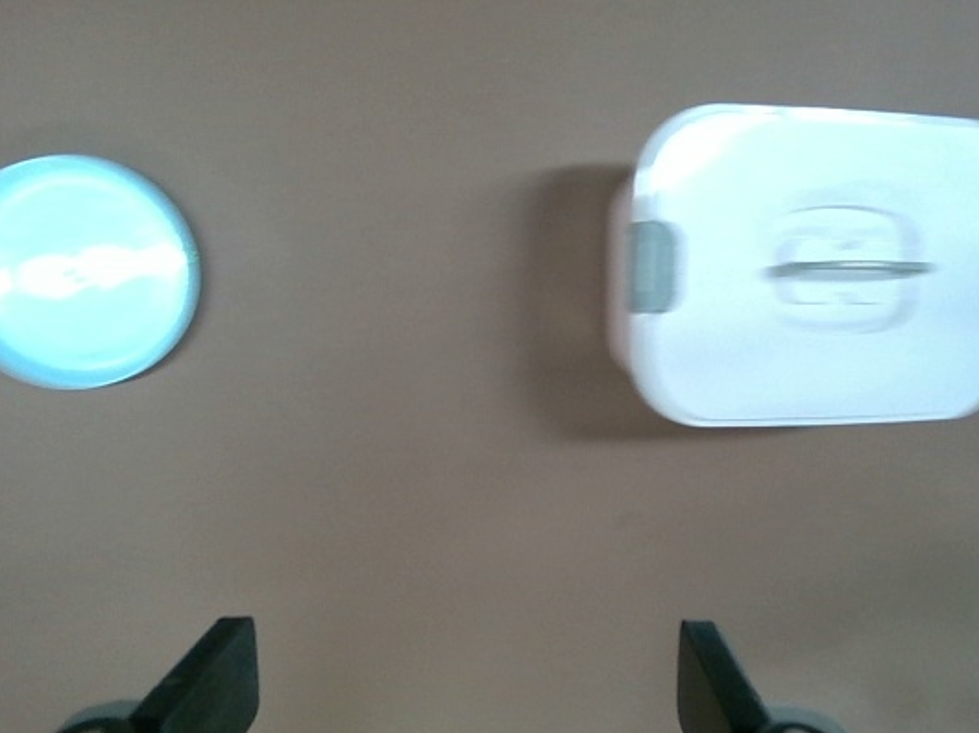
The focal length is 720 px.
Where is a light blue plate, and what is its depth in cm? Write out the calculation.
Location: (69, 261)
Edge pixels: (68, 156), (68, 388)
Size in pixels = 388 - 156 = 232 px
Actual size ≈ 18.7 cm
Distance = focal length · actual size / size in pixels = 720 · 18.7 / 232 = 58.0 cm
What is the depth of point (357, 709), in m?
0.683
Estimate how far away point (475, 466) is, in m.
0.672
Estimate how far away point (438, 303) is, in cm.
64.4
